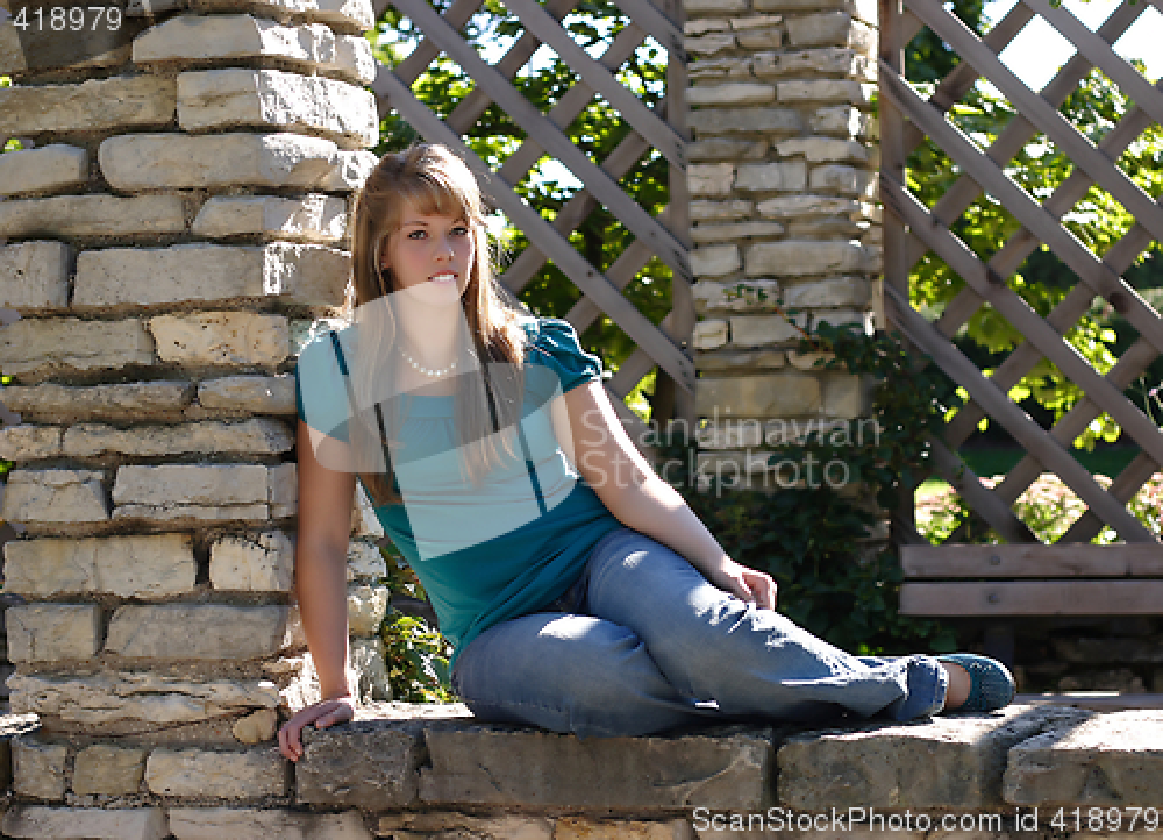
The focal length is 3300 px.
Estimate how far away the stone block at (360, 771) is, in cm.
464.6
